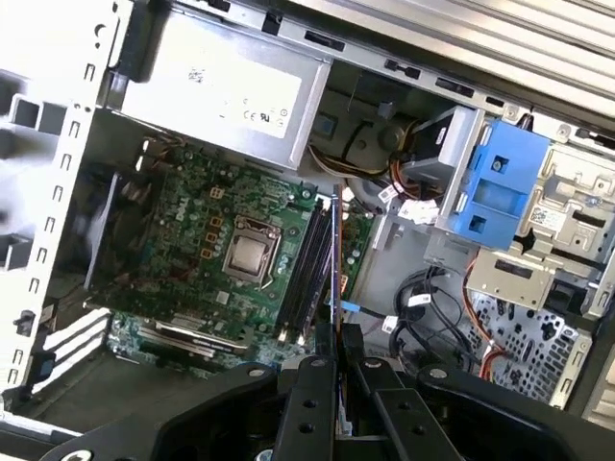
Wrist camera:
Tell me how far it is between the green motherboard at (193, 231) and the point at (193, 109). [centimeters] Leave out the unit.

18.0

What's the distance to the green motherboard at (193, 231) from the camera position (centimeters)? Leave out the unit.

41.4

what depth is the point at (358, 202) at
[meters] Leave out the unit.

0.411

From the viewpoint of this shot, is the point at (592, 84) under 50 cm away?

Yes.

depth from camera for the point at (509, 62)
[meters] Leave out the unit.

0.248

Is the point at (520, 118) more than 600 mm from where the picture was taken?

No.

